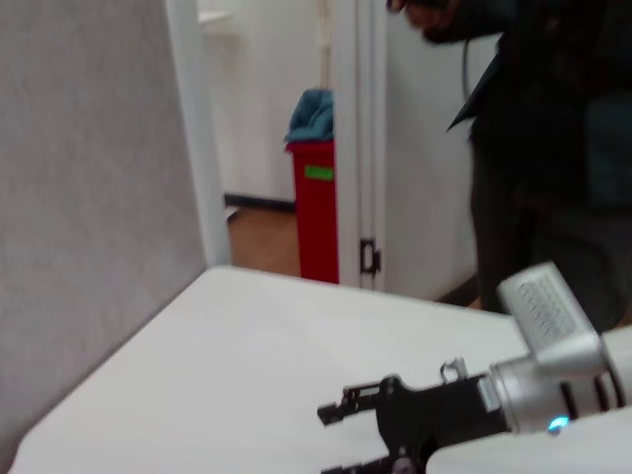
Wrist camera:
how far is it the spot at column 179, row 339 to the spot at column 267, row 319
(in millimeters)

Just about 105 mm.

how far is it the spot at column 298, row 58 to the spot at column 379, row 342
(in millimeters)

Just about 1446 mm.

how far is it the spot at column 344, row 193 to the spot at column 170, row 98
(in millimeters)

Just about 483 mm.

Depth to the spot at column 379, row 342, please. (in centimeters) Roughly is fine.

It's 67 cm away.

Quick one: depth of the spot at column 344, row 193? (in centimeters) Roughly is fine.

The camera is 114 cm from the spot at column 344, row 193.

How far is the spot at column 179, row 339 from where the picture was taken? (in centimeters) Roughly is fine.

That's 71 cm.

